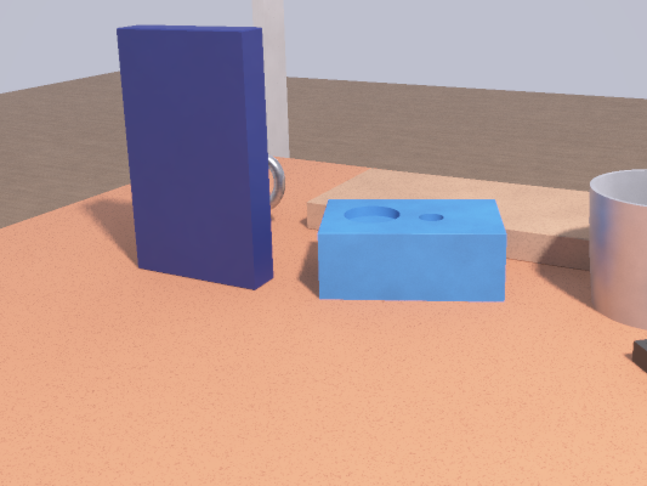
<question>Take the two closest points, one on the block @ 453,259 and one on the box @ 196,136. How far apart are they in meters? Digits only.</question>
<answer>0.036</answer>
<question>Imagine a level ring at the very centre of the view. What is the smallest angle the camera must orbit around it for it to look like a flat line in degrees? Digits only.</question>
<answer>19</answer>
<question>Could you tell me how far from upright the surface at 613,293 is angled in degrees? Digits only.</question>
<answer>6</answer>
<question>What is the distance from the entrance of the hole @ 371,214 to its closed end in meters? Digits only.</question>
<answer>0.007</answer>
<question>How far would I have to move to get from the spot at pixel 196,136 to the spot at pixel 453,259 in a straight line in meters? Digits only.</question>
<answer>0.191</answer>
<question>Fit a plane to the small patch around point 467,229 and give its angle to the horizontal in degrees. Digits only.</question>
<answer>2</answer>
